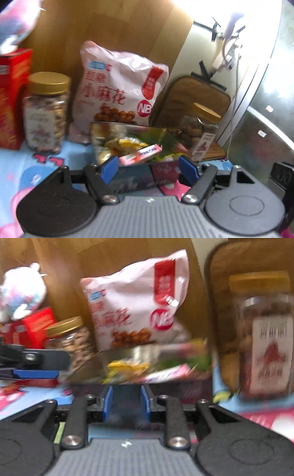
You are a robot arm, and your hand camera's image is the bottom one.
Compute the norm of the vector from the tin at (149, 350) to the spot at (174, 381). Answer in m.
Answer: Around 0.129 m.
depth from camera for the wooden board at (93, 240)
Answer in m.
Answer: Around 0.333 m.
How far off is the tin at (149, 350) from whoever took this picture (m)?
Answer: Around 0.309 m.
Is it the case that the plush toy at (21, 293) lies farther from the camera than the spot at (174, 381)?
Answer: Yes.
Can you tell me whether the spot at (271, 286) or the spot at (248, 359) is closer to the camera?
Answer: The spot at (271, 286).
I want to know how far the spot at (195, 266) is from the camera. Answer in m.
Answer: Around 0.311 m.
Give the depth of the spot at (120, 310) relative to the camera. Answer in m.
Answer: Around 0.328 m.
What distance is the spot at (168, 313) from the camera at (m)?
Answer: Around 0.306 m.
